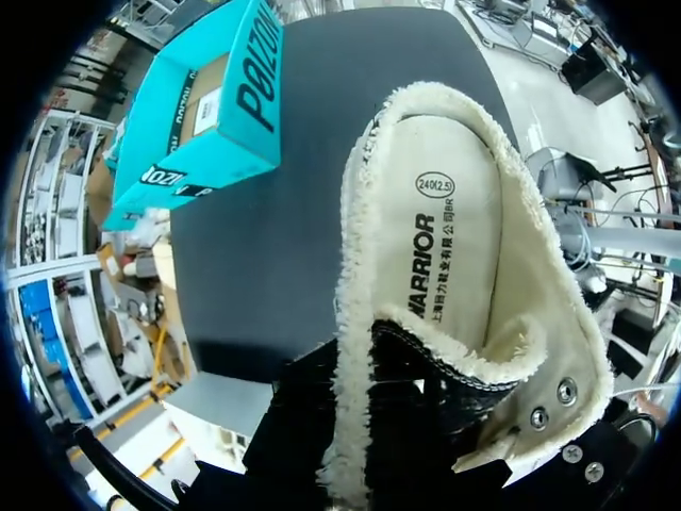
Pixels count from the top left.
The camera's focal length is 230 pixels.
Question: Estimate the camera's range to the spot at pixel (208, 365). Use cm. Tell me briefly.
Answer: Depth: 39.1 centimeters.

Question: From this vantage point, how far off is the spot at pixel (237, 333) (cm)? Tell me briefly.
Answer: Maybe 36.4 centimeters.

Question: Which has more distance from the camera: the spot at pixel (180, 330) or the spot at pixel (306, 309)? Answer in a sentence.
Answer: That would be the spot at pixel (180, 330).

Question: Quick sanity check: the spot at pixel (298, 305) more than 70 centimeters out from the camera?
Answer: no

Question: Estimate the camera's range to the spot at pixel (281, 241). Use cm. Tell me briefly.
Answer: Depth: 33.1 centimeters.

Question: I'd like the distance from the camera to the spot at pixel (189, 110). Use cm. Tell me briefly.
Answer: About 33.7 centimeters from the camera.

